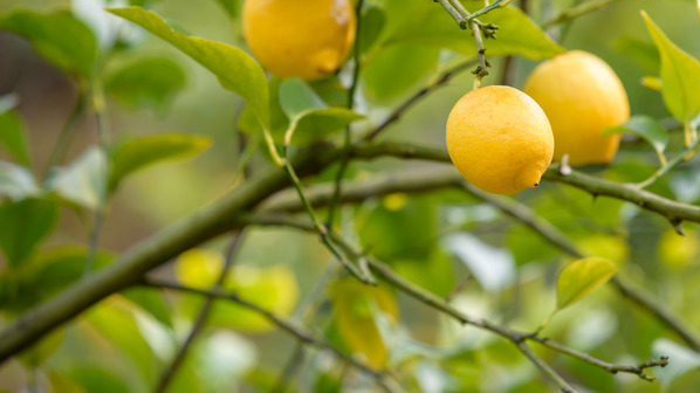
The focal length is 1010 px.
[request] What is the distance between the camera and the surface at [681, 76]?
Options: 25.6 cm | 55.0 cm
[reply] 55.0 cm
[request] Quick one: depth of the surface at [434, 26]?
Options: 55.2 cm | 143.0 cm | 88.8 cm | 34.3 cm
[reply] 55.2 cm
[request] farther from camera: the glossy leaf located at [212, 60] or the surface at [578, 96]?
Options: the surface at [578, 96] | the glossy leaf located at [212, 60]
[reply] the surface at [578, 96]
